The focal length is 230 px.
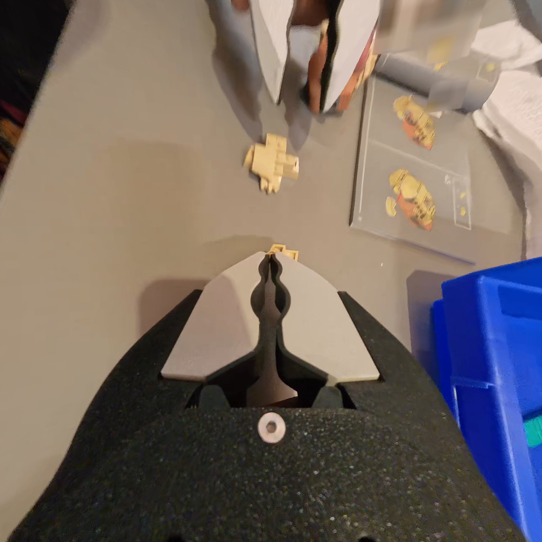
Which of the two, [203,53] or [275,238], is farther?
[203,53]

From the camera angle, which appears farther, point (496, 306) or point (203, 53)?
point (203, 53)

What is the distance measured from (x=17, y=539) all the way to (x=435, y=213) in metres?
0.281

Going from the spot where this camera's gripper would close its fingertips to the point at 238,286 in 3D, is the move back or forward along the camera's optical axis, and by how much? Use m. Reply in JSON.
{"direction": "back", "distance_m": 0.046}

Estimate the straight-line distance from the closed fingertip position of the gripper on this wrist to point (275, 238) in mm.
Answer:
33

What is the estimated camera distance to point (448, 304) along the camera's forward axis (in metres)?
0.153

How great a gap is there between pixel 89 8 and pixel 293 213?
24.0 centimetres

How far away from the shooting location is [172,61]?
194 millimetres

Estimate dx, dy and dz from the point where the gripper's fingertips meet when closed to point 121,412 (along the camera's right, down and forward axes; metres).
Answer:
(-0.036, 0.044, -0.089)

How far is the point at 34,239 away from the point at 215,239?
10.7 centimetres

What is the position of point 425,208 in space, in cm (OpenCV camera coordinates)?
(14.3, -5.8, 21.1)

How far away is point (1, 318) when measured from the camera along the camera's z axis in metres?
0.124

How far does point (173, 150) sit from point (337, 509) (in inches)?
8.16

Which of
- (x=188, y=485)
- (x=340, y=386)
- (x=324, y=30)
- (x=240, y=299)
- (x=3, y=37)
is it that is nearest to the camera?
(x=188, y=485)

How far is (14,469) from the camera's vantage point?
110mm

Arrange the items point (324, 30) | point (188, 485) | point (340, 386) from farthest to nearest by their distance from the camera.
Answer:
point (324, 30), point (340, 386), point (188, 485)

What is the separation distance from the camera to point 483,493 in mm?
44

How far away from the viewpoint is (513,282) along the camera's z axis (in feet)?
0.457

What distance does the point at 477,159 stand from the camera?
0.249m

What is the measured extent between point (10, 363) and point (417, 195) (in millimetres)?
314

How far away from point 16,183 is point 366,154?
0.868 ft

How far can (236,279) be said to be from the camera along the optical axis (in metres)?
0.102

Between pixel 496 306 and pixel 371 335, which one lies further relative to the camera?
pixel 496 306

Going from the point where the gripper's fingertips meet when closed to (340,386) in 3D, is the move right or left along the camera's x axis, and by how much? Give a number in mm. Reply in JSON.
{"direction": "right", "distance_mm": 19}

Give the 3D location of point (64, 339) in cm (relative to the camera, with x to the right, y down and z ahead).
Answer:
(-11.7, 3.8, 12.8)

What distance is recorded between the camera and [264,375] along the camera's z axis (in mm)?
146

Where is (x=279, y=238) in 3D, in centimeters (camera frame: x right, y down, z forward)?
(0.6, -2.4, 17.4)
